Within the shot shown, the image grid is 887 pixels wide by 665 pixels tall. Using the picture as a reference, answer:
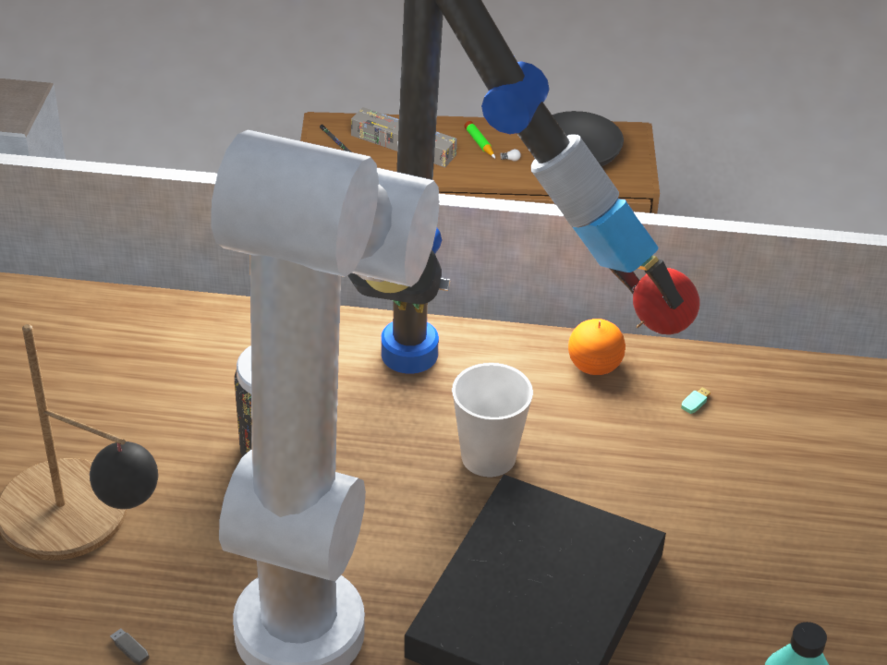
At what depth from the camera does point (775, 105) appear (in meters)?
3.865

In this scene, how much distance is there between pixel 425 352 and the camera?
2009mm

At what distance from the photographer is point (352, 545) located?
1643mm

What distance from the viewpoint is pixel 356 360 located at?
2043 mm

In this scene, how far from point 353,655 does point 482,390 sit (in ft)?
1.154

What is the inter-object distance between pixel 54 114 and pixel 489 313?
1033 millimetres

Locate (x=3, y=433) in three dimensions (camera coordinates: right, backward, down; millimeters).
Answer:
(-498, -1941, 114)

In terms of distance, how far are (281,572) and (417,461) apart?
33.9 cm

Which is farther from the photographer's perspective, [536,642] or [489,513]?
[489,513]

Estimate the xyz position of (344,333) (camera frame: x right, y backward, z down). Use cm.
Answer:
(-12.0, -207.7, 0.2)

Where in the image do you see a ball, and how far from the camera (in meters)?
[124,476], 1.655 meters

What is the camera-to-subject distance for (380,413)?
1.979m

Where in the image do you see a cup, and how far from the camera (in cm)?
(491, 398), 191.8 cm

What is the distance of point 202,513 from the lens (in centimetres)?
186.0

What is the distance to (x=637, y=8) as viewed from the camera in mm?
4155

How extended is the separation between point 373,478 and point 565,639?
31.8cm

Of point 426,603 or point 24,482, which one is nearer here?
point 426,603

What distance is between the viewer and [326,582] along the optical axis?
5.422ft
